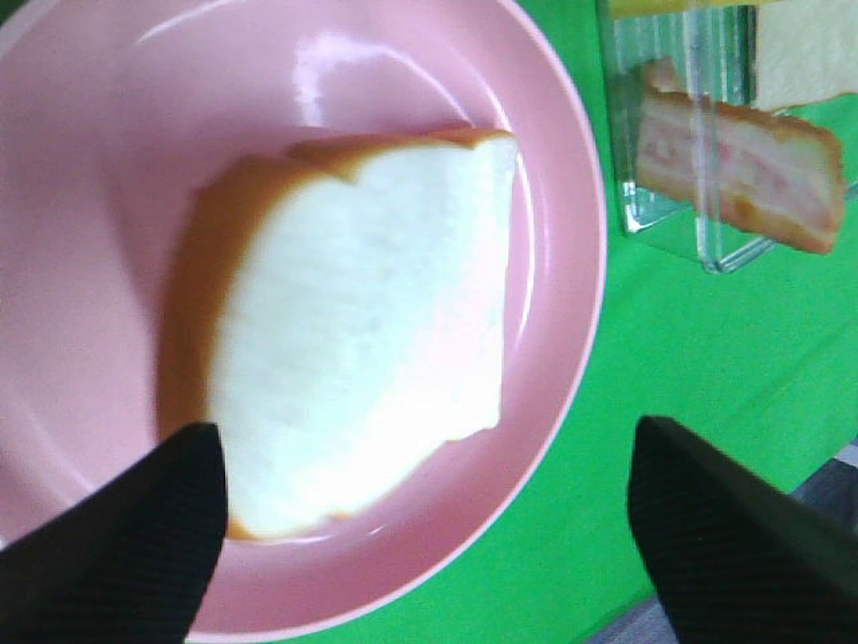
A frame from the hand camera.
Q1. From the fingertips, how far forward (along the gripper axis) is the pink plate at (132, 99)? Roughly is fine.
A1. 7 cm

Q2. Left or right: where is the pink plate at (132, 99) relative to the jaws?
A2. left

